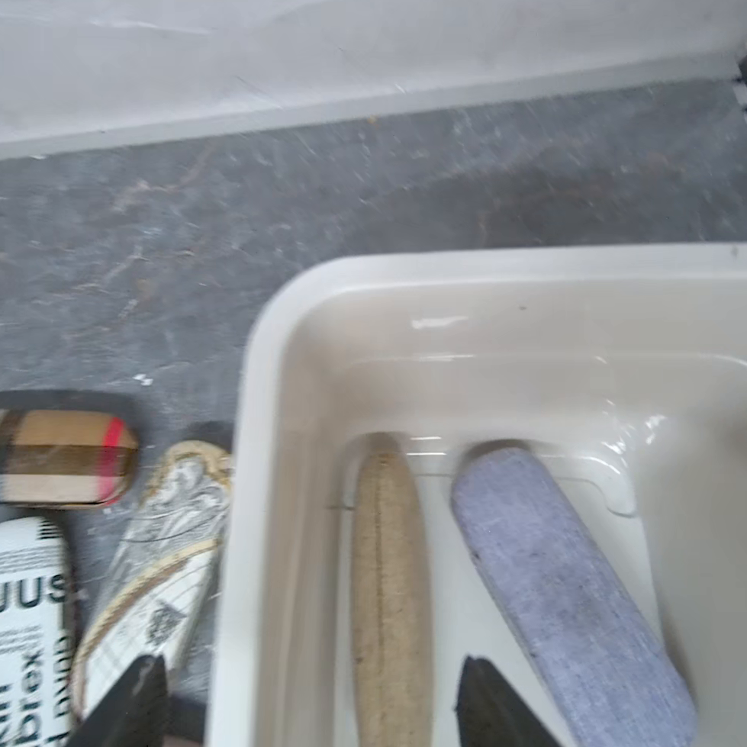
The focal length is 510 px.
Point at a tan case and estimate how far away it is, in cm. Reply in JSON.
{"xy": [390, 628], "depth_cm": 24.1}
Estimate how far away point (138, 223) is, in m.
0.420
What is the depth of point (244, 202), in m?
0.415
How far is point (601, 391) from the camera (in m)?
0.247
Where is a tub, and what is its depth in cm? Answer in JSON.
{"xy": [485, 262], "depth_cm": 18.2}
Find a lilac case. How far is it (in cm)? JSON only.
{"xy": [574, 617], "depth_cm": 25.3}
